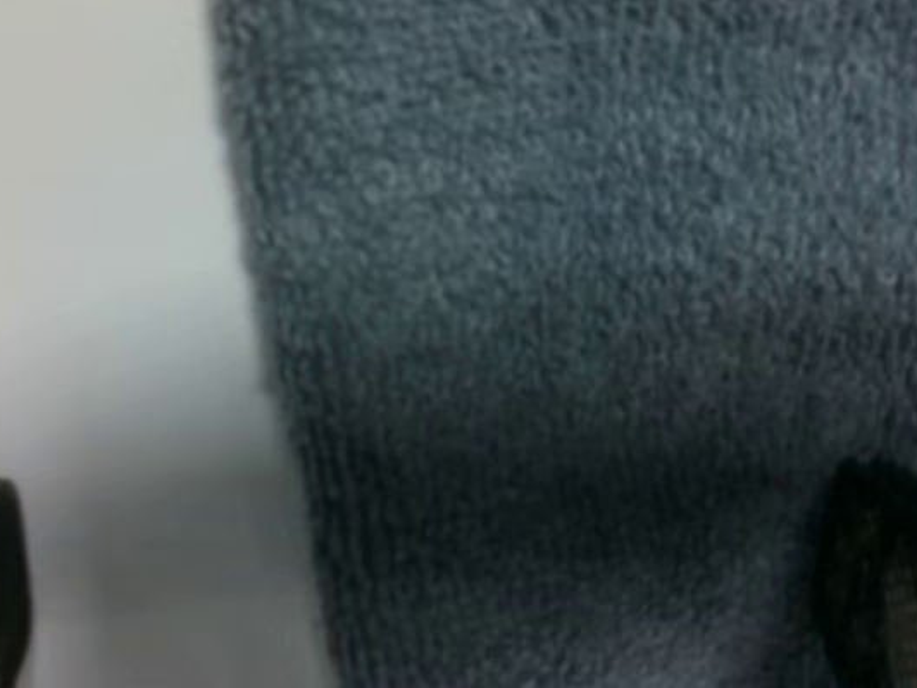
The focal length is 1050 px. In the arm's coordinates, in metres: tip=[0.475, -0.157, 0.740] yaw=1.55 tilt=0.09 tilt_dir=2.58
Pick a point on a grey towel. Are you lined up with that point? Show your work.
Grey towel: at (578, 207)
Spot straight below the gripper: (413, 538)
Error right in the picture: about 0.016 m
Error up in the picture: about 0.039 m
Picture right, in the arm's axes = (cos(yaw), sin(yaw)) = (cos(1.55), sin(1.55)) = (0.021, 1.000)
Picture up, in the arm's axes = (-sin(yaw), cos(yaw)) = (-1.000, 0.021)
Move = error right * picture right + error up * picture up = 0.016 * (0.021, 1.000) + 0.039 * (-1.000, 0.021) = (-0.039, 0.017) m
Goal = tip + move = (0.475, -0.157) + (-0.039, 0.017) = (0.436, -0.140) m
Distance to move = sqrt((-0.039)^2 + 0.017^2) = 0.043 m
Lined up (within 0.02 m)? 0.043 >= 0.02, so no
